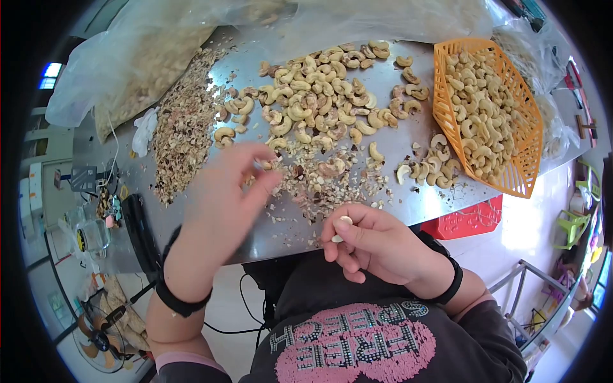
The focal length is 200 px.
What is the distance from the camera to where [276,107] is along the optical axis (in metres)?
0.229

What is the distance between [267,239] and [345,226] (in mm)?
125

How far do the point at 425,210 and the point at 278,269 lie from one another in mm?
305

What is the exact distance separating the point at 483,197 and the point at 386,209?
0.174 metres

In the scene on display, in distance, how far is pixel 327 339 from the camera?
0.586 ft

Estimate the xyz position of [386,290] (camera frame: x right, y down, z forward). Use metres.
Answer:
(0.100, 0.128, 0.254)

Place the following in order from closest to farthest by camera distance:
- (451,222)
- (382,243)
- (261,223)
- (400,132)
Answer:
(382,243) → (400,132) → (261,223) → (451,222)

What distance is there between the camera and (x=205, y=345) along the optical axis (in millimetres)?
203

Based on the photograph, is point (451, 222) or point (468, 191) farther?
point (451, 222)

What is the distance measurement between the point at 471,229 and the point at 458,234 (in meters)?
0.054

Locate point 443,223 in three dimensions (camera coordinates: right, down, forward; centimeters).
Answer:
(33.9, 5.6, 45.6)

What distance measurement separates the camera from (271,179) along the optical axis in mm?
179

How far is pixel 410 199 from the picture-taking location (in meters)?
0.236

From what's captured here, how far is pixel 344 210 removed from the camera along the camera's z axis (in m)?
0.194

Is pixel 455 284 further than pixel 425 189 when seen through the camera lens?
No

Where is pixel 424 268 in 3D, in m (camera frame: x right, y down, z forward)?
(0.105, 0.065, 0.167)

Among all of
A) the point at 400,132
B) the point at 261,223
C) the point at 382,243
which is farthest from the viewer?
the point at 261,223

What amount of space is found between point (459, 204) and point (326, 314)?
240 millimetres

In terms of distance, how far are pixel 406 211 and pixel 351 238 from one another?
0.356ft

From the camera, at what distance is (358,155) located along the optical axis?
231 mm

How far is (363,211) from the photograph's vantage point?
0.627 ft

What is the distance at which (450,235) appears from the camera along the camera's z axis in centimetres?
46.3

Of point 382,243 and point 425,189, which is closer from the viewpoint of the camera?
point 382,243
